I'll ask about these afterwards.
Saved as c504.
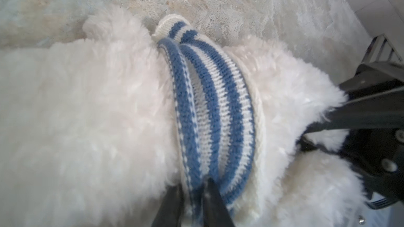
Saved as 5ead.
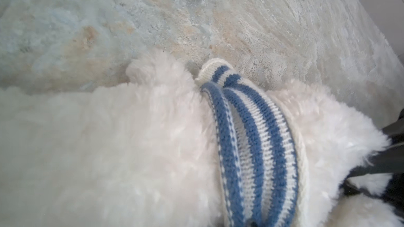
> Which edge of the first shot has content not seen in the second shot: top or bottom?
bottom
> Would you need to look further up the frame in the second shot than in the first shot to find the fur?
no
